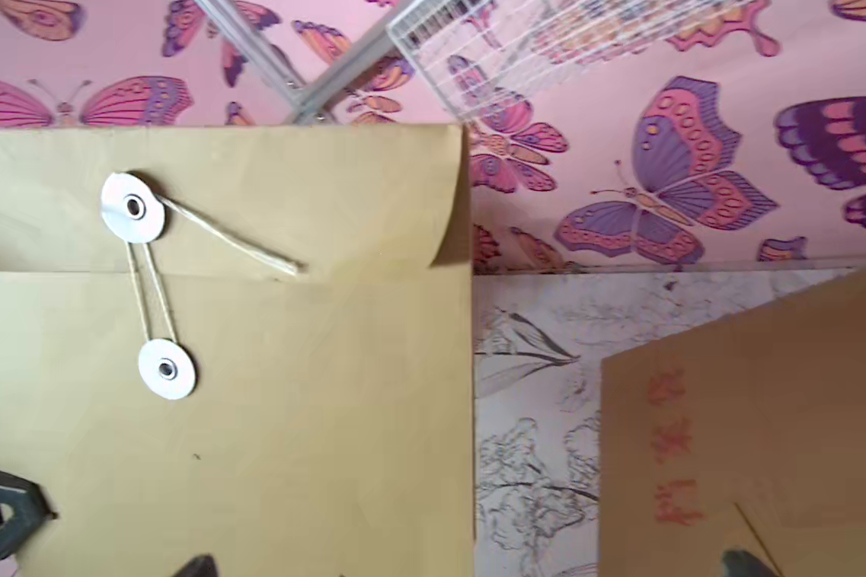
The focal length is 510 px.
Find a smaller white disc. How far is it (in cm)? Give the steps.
Pixel: (167, 369)
Endpoints: (141, 349), (193, 388)
Apparent size = √((193 − 141)² + (388 − 349)²) = 65 px
Physical size ≈ 2.5 cm
Distance from the camera = focal length × physical size ÷ apparent size = 510 × 2.5 ÷ 65 = 19.6 cm
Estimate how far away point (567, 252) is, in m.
0.766
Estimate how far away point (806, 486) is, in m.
0.386
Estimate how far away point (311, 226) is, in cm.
17.1
